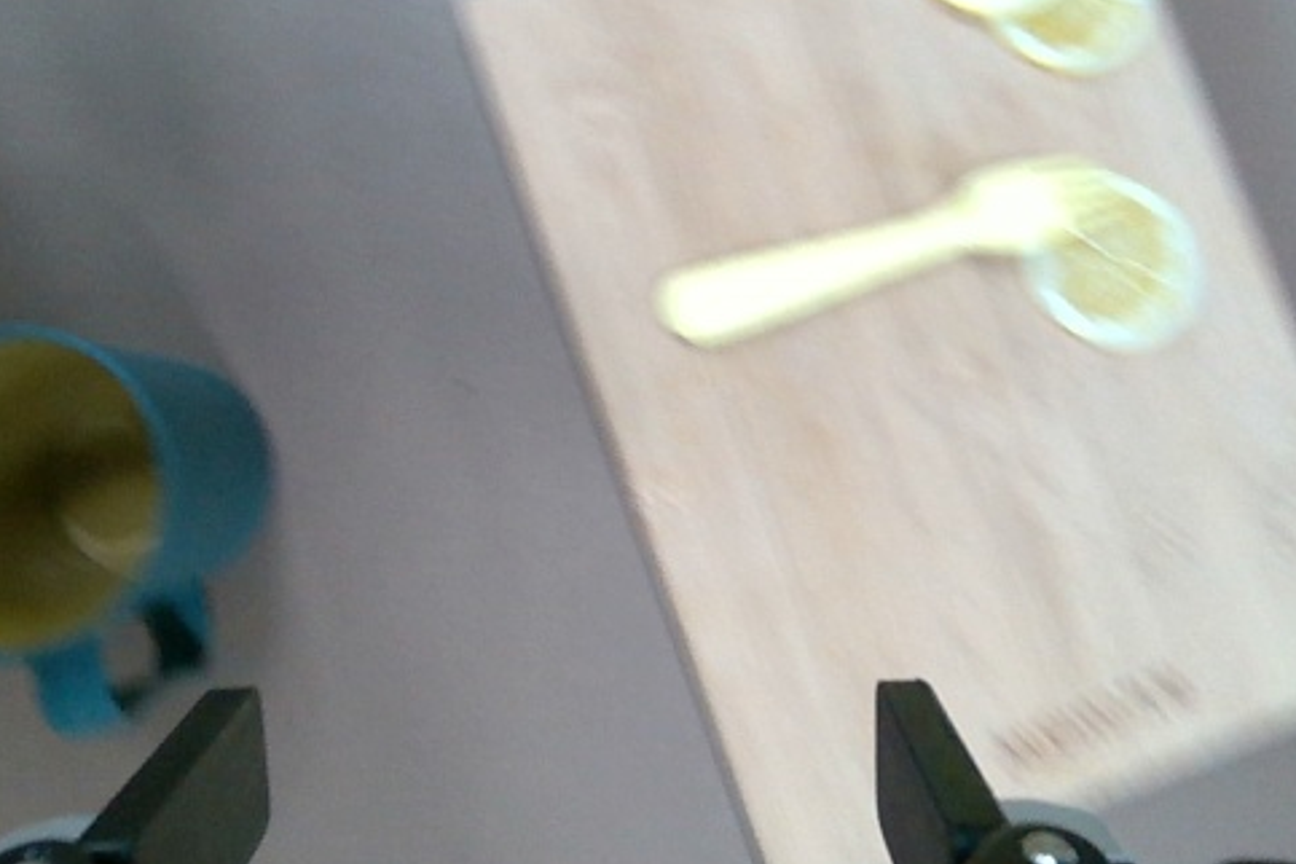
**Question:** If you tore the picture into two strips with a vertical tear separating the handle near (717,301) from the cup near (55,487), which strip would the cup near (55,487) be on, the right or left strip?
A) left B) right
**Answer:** A) left

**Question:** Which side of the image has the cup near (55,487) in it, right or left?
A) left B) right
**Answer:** A) left

